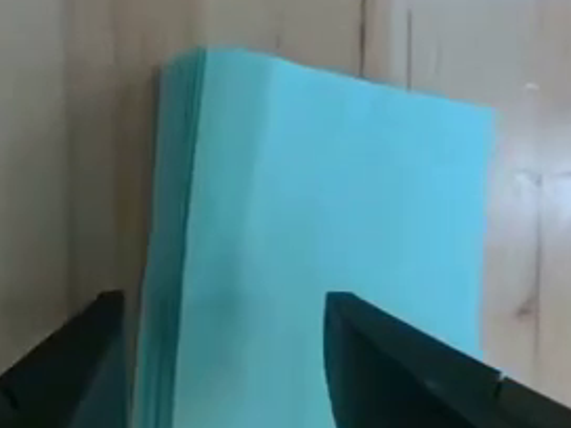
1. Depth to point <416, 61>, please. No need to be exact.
152 millimeters
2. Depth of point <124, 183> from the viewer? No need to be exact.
116 millimeters
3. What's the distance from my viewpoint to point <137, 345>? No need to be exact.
118 millimeters
